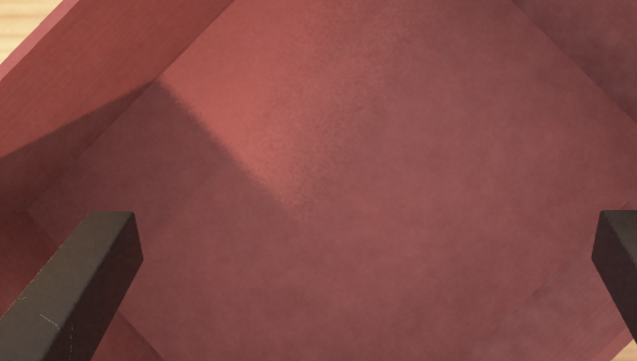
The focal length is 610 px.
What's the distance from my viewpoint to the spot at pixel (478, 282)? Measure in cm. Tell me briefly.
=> Roughly 21.9 cm.
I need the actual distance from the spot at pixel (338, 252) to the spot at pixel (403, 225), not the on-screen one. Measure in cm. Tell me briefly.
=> I get 2.6 cm.
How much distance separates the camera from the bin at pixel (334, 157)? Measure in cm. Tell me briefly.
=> 22.6 cm from the camera.
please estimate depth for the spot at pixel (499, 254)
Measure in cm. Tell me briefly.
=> 21.8 cm.
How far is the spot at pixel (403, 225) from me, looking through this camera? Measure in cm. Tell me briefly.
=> The camera is 22.3 cm from the spot at pixel (403, 225).
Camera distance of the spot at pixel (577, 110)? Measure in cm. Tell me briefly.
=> Close to 21.1 cm.
